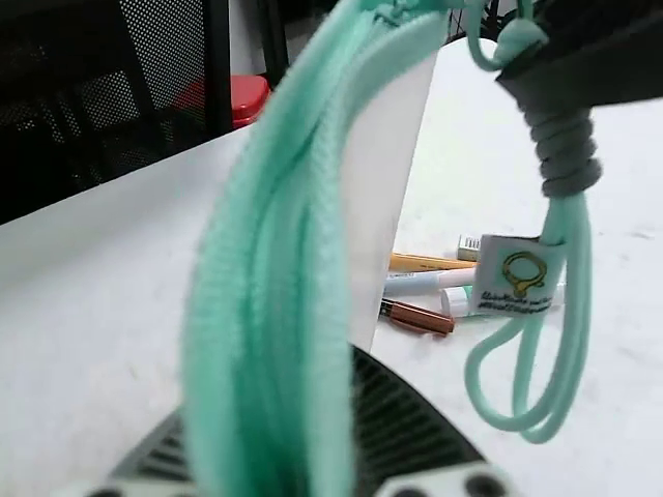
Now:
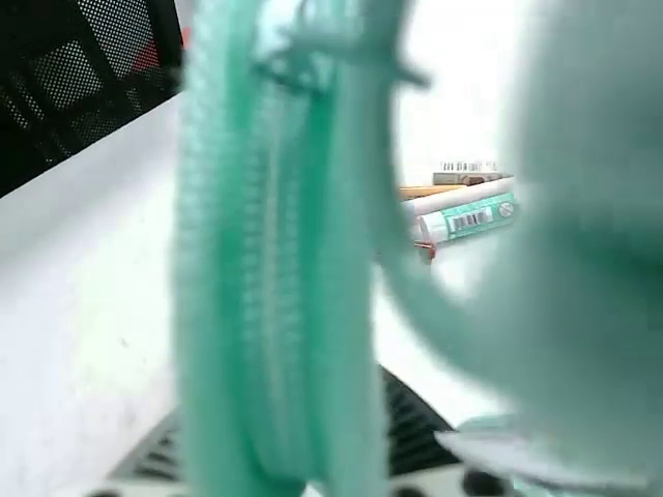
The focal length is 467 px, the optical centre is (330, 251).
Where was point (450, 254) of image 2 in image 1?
[467, 330]
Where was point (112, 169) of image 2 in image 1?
[139, 195]
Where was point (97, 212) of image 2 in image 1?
[118, 236]
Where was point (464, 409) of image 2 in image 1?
hidden
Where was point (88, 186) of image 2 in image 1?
[112, 209]
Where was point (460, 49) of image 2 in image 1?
[490, 131]
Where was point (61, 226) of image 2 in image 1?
[79, 244]
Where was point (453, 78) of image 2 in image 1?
[481, 157]
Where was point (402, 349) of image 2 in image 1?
hidden
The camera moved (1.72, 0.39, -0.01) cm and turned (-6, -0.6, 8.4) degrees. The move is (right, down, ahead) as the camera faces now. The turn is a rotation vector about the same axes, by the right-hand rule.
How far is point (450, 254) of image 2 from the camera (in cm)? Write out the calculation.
Same point in image 1: (467, 330)
Lens distortion: small
With the camera's turn undone = (467, 330) rotated by (6, 0.6, -8.4) degrees = (477, 260)
Shift in x = 477 − 450 = 27 px
Pixels from centre = 477 − 330 = 147 px
Depth = (focal length × move right − pixels from centre × move ahead) ÷ shift = (467 × 1.72 − 147 × (-0.01)) ÷ 27 = (803.24 − (-1.47)) ÷ 27 = 804.71 ÷ 27 = 29.8 cm
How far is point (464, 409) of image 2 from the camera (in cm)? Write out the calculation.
Same point in image 1: hidden, so can't triangulate
Depth ≈ 23.0 cm
